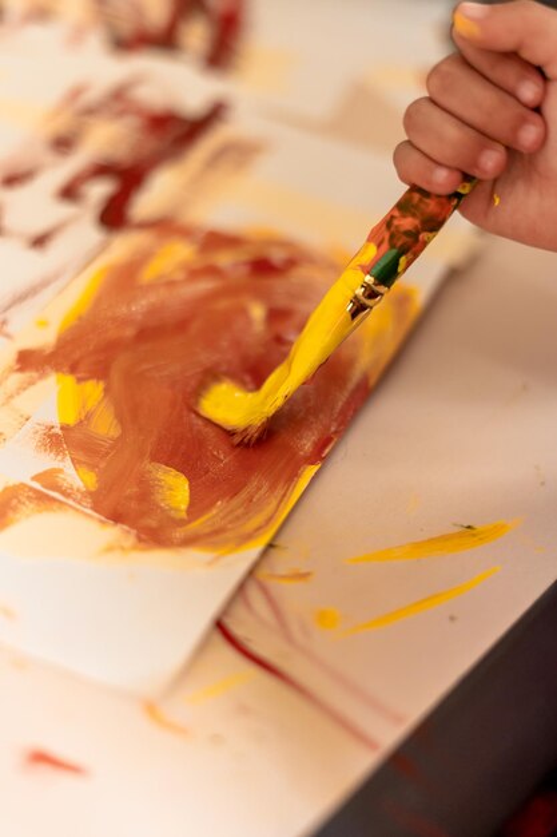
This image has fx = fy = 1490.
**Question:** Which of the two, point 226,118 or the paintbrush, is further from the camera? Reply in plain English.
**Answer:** The farther one is point 226,118.

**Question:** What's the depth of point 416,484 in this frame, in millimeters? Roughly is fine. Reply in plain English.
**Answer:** Approximately 482mm.

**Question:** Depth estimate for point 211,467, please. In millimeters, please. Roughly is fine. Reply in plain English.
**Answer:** I'd say 472mm.

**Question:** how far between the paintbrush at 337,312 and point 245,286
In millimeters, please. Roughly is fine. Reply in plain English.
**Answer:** Just about 84mm.

